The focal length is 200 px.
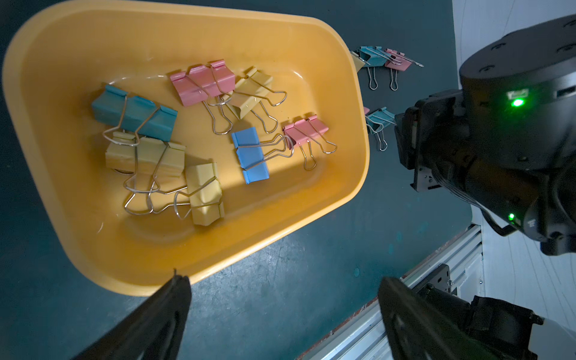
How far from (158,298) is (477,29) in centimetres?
67.9

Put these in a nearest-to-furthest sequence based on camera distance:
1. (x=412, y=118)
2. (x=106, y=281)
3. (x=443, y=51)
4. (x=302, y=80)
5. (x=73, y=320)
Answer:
1. (x=106, y=281)
2. (x=73, y=320)
3. (x=412, y=118)
4. (x=302, y=80)
5. (x=443, y=51)

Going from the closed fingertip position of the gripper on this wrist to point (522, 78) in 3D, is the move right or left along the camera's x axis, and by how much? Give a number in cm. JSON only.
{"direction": "right", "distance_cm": 11.5}

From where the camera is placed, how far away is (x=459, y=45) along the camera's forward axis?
0.46 metres

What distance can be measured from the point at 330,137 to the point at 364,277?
0.21 m

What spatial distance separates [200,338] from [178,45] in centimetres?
24.2

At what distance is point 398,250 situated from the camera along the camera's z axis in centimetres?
35.0

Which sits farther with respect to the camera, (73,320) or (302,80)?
(302,80)

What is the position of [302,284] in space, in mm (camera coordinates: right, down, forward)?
(21, 128, 251)

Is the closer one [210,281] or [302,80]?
[210,281]

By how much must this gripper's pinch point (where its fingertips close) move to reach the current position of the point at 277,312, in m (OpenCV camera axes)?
(-0.010, 0.099, 0.139)

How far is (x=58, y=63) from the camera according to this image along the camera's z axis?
115mm

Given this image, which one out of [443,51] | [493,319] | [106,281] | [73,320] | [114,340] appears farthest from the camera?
[443,51]

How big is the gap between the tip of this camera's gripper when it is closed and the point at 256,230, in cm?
7.8

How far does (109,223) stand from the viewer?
5.80 inches

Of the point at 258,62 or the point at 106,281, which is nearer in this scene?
the point at 106,281

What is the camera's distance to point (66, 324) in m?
0.15

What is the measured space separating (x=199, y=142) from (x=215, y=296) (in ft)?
0.47

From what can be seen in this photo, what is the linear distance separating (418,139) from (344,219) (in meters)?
0.13

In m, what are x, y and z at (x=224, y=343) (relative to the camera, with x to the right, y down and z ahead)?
(-0.062, 0.160, 0.204)

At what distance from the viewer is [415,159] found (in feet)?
0.73

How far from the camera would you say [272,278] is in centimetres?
23.0

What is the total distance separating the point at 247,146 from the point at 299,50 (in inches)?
4.21

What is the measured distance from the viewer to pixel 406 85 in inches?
14.03

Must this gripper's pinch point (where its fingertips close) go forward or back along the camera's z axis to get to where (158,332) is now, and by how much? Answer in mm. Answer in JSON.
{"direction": "back", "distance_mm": 20}

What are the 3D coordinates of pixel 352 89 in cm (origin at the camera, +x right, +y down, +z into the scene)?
(6.7, -8.0, 20.3)

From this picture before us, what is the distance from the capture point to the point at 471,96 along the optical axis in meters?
0.12
